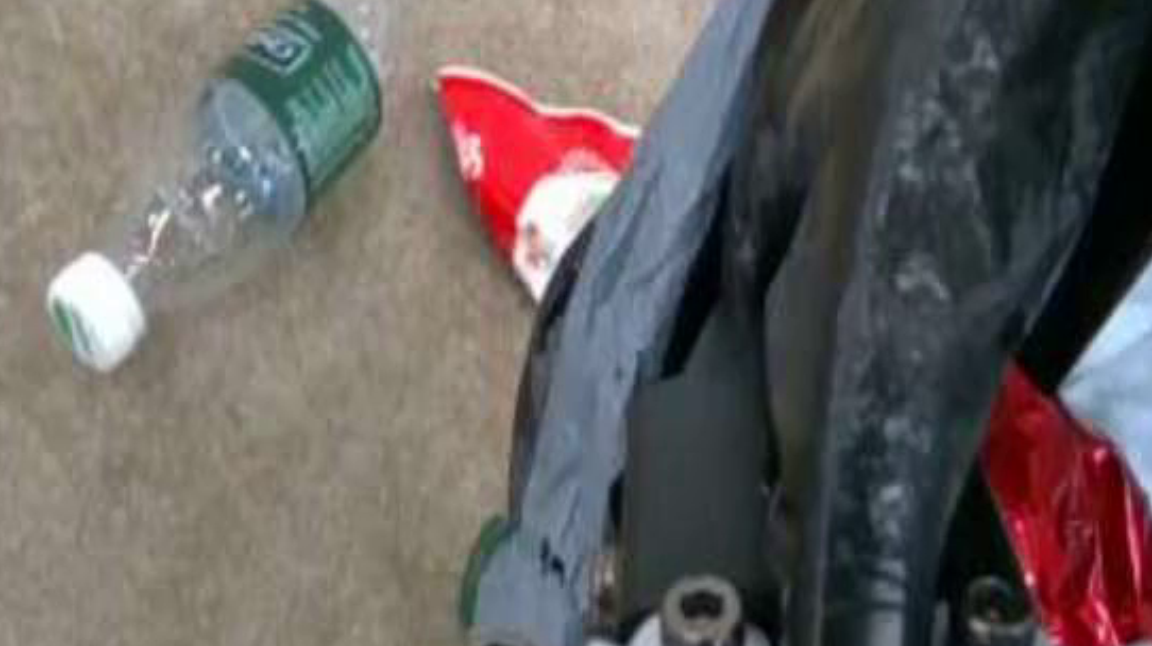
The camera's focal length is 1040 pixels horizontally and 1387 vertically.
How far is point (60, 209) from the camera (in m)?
0.429
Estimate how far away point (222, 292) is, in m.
0.451
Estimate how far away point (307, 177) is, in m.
0.445
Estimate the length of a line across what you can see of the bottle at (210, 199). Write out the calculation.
True size ≈ 22.1 cm
Edges: (74, 356), (380, 6)
Size in the image = √((380 − 74)² + (356 − 6)²) = 465 px
